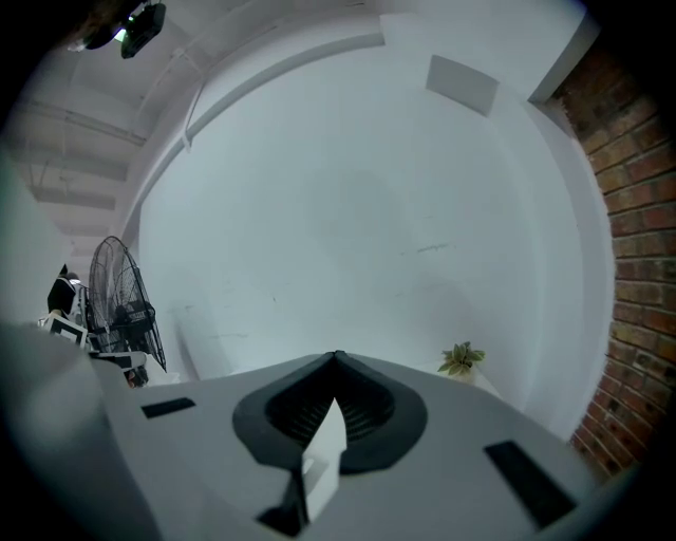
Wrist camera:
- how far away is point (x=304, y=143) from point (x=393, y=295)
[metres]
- approximately 0.531 m
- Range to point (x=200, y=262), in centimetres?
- approximately 54.7 cm
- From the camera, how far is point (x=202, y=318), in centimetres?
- approximately 55.6 cm
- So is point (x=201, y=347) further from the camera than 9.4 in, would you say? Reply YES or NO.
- YES
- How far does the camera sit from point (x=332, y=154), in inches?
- approximately 15.9 in
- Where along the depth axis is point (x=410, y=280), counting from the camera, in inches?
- approximately 14.6 in
